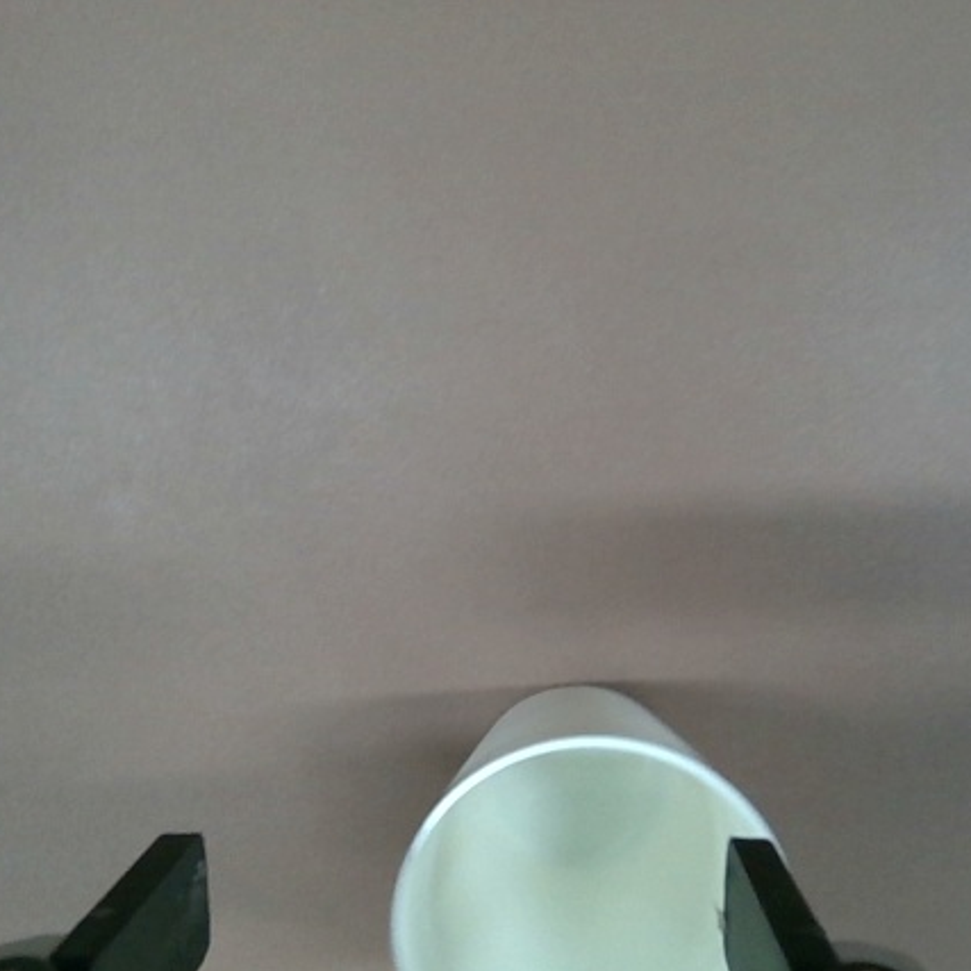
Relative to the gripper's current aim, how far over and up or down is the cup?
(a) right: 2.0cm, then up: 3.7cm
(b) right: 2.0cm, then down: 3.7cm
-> b
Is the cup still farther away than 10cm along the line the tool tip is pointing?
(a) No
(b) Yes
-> a
